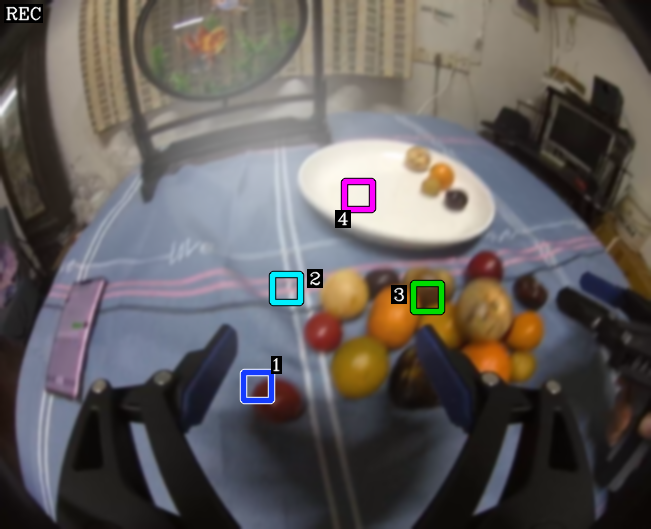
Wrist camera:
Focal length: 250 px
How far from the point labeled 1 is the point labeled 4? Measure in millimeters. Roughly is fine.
Looks like 253 millimetres.
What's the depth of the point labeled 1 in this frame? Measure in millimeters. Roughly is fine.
Estimated at 139 millimetres.
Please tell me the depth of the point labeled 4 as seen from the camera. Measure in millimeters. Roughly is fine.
About 314 millimetres from the camera.
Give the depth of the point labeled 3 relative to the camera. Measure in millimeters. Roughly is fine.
Roughly 178 millimetres.
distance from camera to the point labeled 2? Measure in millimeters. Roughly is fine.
The camera is 220 millimetres from the point labeled 2.
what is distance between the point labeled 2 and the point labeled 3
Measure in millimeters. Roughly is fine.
I get 120 millimetres.
